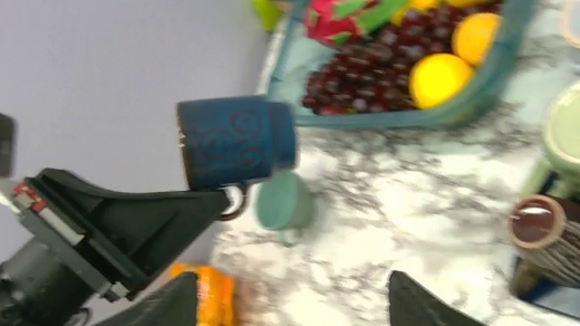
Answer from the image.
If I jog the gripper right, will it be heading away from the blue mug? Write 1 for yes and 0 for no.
1
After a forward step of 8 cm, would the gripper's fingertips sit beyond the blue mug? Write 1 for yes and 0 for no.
0
